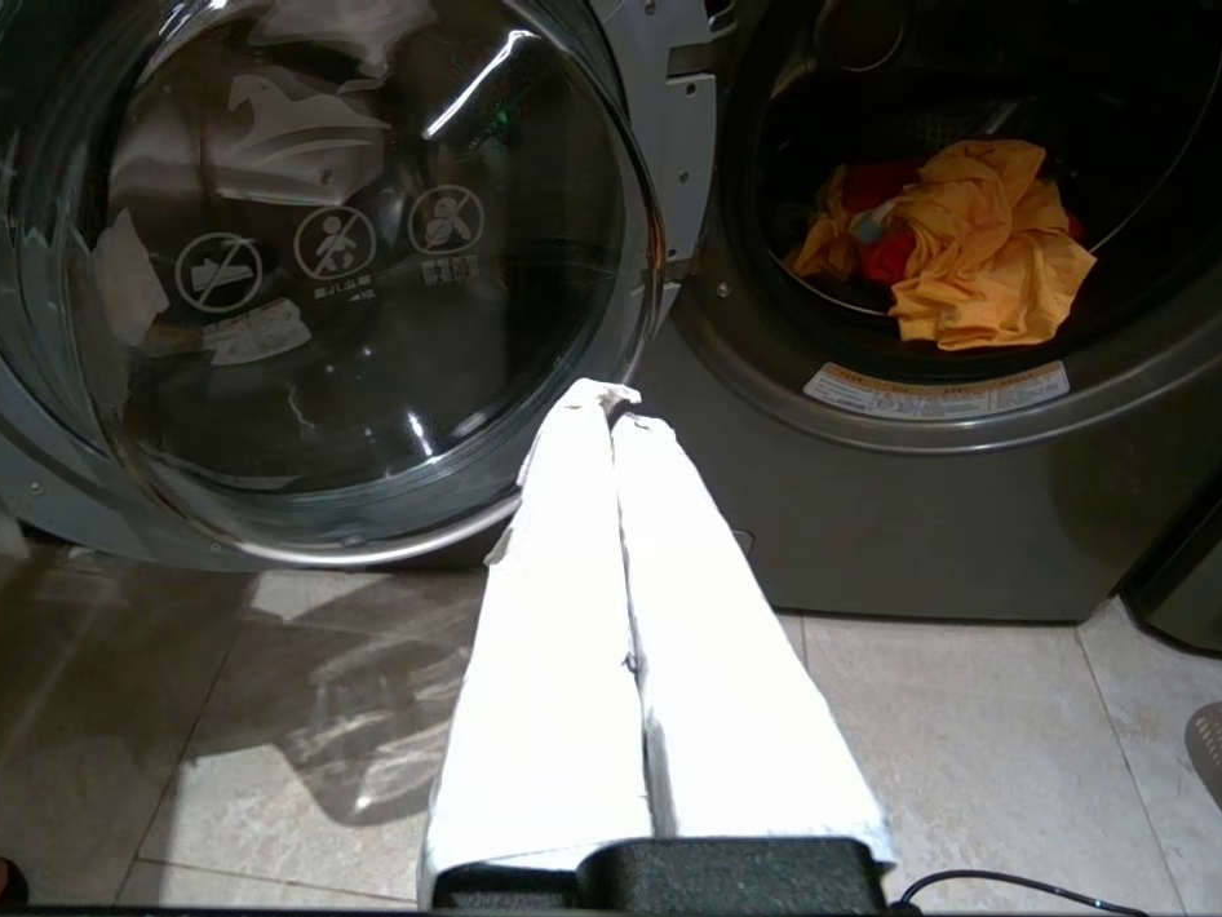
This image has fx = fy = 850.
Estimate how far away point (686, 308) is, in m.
0.760
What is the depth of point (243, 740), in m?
0.904
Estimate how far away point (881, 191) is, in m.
0.906
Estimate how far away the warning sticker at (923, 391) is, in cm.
79.2
